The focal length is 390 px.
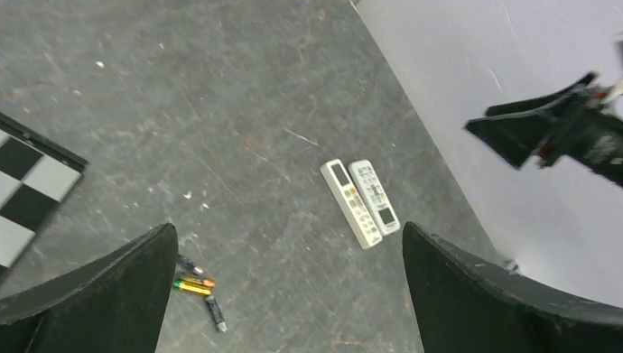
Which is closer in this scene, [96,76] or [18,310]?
[18,310]

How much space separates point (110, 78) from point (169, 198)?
0.173 metres

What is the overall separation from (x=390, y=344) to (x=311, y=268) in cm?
16.7

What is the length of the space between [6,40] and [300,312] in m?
0.477

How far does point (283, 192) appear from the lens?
1.882 ft

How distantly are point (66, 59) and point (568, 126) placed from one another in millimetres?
569

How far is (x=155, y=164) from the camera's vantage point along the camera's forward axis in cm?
47.2

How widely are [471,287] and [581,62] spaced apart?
2.613 ft

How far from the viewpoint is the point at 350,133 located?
0.725 metres

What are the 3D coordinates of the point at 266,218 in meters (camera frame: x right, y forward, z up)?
(-0.062, 0.536, -0.057)

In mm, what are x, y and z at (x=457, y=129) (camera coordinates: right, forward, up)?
(325, 889, 105)

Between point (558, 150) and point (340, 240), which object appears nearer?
point (558, 150)

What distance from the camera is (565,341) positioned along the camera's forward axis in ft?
0.200

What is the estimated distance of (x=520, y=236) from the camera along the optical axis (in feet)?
2.786

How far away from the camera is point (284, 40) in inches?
28.55

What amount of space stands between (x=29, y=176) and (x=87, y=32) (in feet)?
0.767

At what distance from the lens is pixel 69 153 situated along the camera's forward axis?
380mm

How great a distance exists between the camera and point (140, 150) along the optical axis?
0.467 meters

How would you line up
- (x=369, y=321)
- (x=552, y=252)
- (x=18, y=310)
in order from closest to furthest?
(x=18, y=310), (x=369, y=321), (x=552, y=252)

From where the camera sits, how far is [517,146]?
43.5 centimetres

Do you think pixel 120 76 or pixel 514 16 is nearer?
pixel 120 76

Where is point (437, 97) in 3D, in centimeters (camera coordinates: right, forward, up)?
(28.5, 90.1, 17.8)

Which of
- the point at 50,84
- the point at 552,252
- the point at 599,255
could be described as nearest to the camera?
the point at 50,84
